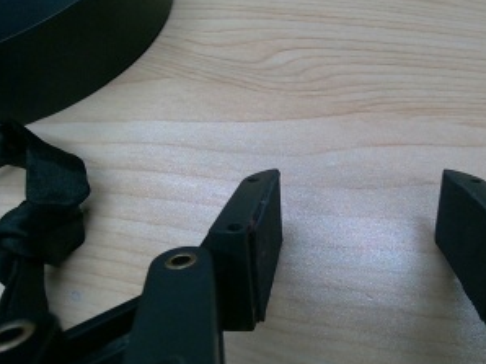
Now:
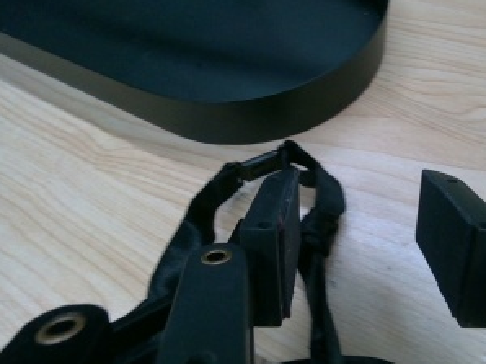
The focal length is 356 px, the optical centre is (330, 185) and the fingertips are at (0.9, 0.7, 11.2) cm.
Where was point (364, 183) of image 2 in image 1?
[132, 160]
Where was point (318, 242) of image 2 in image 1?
[24, 243]
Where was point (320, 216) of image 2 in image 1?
[34, 207]
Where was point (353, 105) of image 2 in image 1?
[128, 70]
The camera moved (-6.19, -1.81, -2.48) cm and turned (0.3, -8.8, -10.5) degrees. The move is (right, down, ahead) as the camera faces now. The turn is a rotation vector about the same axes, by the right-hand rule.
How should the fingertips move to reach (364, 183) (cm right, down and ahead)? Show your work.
Same point in image 1: (132, 160)
Lens distortion: small
Corrected for the turn = (132, 160) rotated by (-0.3, 8.8, 10.5) degrees = (205, 135)
Shift in x = 205 - 364 = -159 px
Pixels from centre = 205 - 330 = -125 px
Depth = (focal length × move right - pixels from centre × move ahead) / shift = (356 × (-6.19) - (-125) × (-2.48)) / (-159) = (-2203.64 - 310) / (-159) = -2513.64 / (-159) = 15.8 cm
Right of the camera = (x - centre x) × depth / focal length = (364 - 330) × 15.8 / 356 = 1.5 cm
Down from the camera = (y - centre y) × depth / focal length = (183 - 185) × 15.8 / 356 = -0.1 cm
From the fingertips = (right, down, depth) - fingertips = (1.5, -0.1, 15.8) - (0.9, 0.7, 11.2) = (0.6, -0.8, 4.6) cm
Between the fingers? no
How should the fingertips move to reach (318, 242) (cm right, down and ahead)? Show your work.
Same point in image 1: (24, 243)
Lens distortion: small
Corrected for the turn = (24, 243) rotated by (-0.3, 8.8, 10.5) degrees = (104, 193)
Shift in x = 104 - 318 = -214 px
Pixels from centre = 104 - 330 = -226 px
Depth = (focal length × move right - pixels from centre × move ahead) / shift = (356 × (-6.19) - (-226) × (-2.48)) / (-214) = (-2203.64 - 560.48) / (-214) = -2764.12 / (-214) = 12.9 cm
Right of the camera = (x - centre x) × depth / focal length = (318 - 330) × 12.9 / 356 = -0.4 cm
Down from the camera = (y - centre y) × depth / focal length = (242 - 185) × 12.9 / 356 = 2.1 cm
From the fingertips = (right, down, depth) - fingertips = (-0.4, 2.1, 12.9) - (0.9, 0.7, 11.2) = (-1.3, 1.4, 1.7) cm
Between the fingers? no
